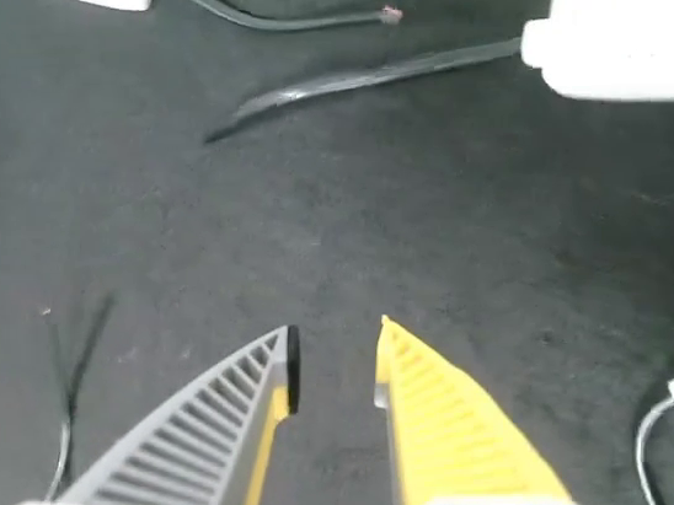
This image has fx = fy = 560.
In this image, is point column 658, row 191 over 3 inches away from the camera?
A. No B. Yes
B
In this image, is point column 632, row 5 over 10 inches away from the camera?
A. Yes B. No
B
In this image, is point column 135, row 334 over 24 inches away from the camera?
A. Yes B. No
B
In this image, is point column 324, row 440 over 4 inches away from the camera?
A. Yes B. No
A
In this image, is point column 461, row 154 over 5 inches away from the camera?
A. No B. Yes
B
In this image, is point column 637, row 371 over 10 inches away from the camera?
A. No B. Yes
A
